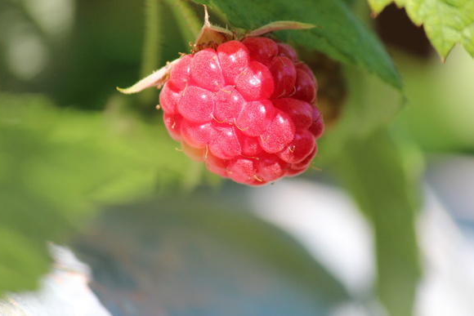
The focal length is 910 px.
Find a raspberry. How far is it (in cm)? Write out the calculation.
Position in the image: (244, 110)
Edges: (169, 79), (316, 138)
Size in the image = √((316 - 169)² + (138 - 79)²) = 158 px
Actual size ≈ 1.7 cm
Distance from the camera = focal length × actual size / size in the image = 910 × 1.7 / 158 = 9.8 cm
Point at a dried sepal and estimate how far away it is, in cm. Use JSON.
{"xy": [151, 79], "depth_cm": 10.1}
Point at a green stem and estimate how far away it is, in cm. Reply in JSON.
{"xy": [151, 30], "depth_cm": 12.8}
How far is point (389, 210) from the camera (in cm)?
16.4
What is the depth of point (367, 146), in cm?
16.3
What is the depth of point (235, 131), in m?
0.10
